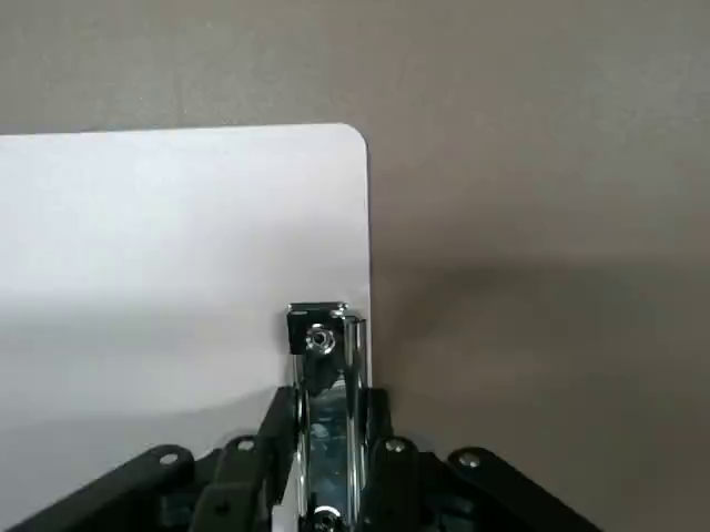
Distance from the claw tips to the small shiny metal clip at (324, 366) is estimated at 2.2 centimetres.
